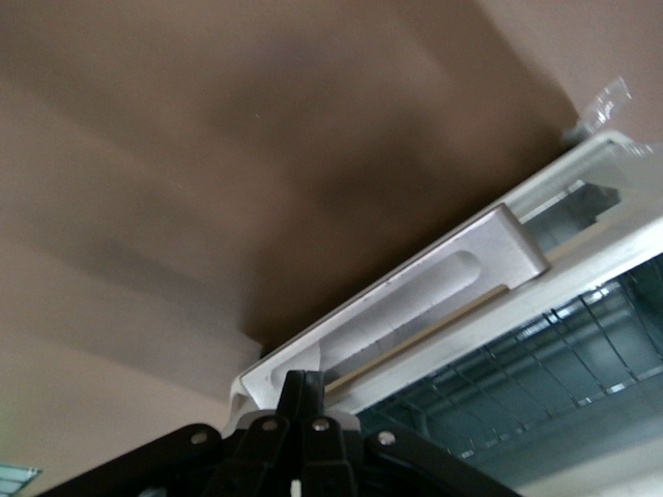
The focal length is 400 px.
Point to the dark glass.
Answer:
(559, 374)

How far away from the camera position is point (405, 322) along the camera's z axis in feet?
0.762

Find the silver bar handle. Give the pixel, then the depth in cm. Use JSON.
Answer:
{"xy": [435, 295], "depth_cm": 22.1}

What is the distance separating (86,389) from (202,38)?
1.181 feet

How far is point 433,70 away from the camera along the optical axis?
0.783ft

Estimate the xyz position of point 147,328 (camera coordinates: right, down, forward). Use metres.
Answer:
(-0.166, 0.070, 0.350)

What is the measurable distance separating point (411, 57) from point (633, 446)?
22.2 centimetres

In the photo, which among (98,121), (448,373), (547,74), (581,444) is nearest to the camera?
(581,444)

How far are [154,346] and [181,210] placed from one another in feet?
0.520

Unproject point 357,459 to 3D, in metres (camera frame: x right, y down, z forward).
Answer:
(0.005, 0.045, 0.085)

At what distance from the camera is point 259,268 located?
322mm

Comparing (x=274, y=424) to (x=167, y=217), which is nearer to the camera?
(x=274, y=424)

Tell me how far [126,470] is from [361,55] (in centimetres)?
22.1

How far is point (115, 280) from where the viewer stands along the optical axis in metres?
0.308

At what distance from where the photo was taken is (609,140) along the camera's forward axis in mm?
247

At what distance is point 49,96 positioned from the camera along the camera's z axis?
0.217m

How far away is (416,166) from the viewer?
28.1 cm

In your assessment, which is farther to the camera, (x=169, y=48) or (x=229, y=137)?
(x=229, y=137)

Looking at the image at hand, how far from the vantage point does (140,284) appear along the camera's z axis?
31.5cm
